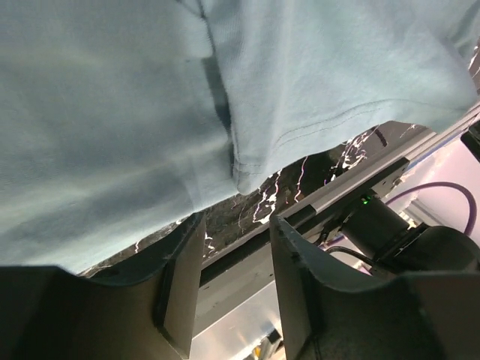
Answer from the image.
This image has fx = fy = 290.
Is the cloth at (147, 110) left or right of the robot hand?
Looks like left.
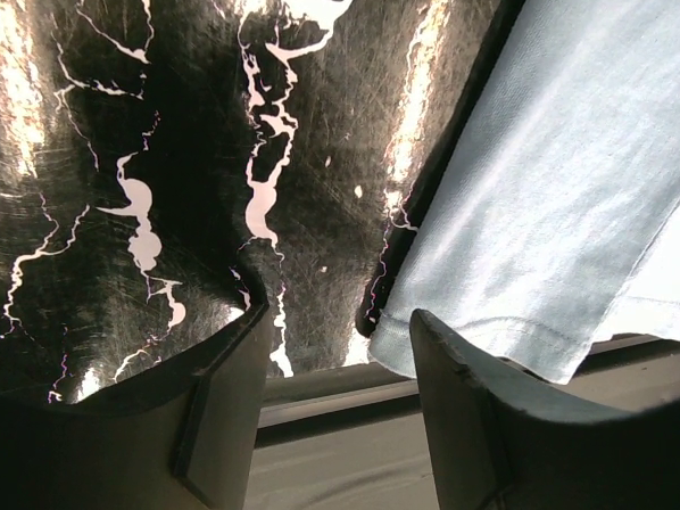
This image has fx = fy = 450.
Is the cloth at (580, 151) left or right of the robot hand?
Looks like right.
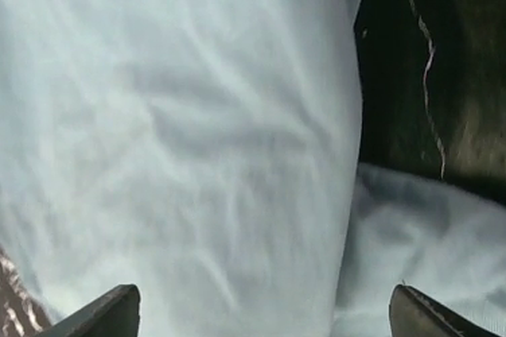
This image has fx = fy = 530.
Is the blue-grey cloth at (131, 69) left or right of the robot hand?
Looks like left.
